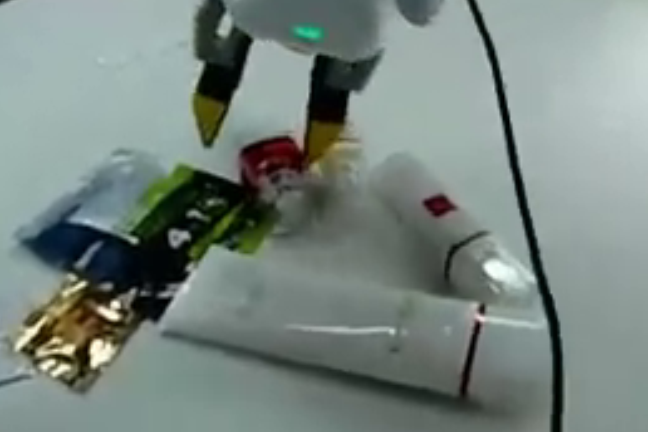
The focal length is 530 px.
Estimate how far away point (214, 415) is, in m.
0.228
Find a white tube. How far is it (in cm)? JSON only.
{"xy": [445, 345], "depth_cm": 21.7}
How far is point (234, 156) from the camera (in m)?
0.383
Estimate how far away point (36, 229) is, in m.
0.333
